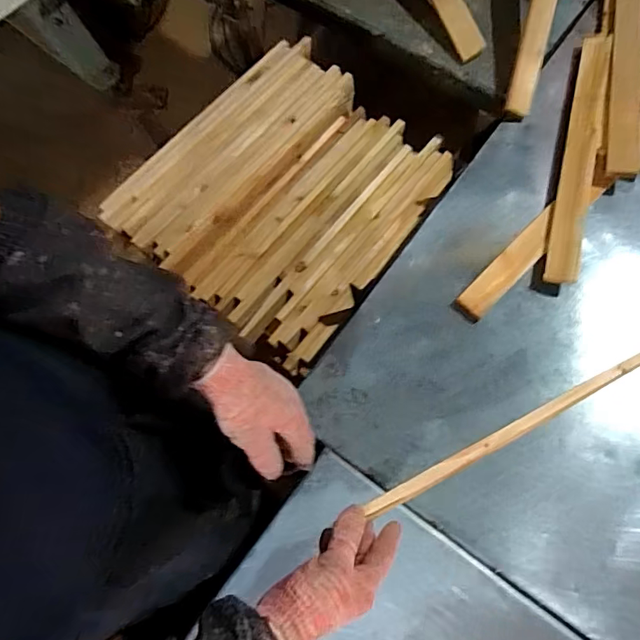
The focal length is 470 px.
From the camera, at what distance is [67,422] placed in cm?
39.5

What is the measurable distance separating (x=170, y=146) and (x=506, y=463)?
2.710ft

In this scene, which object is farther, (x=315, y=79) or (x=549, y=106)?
(x=315, y=79)

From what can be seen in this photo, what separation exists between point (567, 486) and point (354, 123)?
782 mm

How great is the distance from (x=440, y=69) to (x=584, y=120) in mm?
281

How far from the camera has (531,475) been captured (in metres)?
0.60

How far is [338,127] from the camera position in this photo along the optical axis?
3.165ft

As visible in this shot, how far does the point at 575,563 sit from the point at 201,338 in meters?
0.54

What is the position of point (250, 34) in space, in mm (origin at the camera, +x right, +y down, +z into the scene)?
(-229, -1061, 1836)

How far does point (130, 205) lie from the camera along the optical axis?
2.964ft

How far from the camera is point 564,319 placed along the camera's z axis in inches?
26.00

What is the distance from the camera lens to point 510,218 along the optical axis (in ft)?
2.35

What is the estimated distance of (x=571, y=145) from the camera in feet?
2.37

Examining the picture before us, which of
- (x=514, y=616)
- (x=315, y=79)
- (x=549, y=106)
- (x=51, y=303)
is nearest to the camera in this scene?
(x=51, y=303)

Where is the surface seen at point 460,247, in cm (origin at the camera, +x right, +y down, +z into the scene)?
(22.8, -11.7, 71.9)

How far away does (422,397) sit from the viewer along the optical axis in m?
0.67

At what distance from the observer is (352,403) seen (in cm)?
68.0

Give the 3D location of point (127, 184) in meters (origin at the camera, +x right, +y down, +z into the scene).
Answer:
(-0.325, -0.242, 0.920)

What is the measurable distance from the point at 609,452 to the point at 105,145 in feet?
6.41

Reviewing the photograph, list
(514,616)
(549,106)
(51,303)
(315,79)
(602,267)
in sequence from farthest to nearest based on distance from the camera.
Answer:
(315,79) → (549,106) → (602,267) → (514,616) → (51,303)

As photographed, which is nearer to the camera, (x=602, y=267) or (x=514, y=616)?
(x=514, y=616)

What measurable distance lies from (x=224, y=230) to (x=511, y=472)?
64.4 centimetres

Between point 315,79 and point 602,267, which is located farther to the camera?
point 315,79
